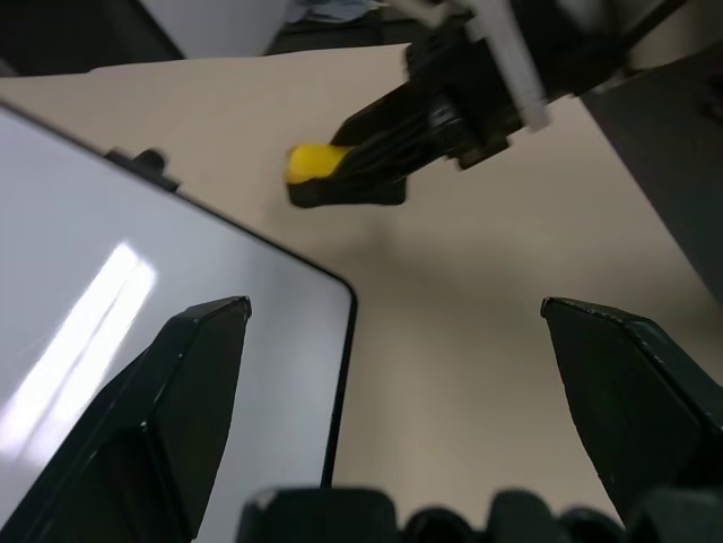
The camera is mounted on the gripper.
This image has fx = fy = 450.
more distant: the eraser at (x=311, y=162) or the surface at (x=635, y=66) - The eraser at (x=311, y=162)
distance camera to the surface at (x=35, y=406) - 5.4 inches
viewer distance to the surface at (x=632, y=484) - 2.8 inches
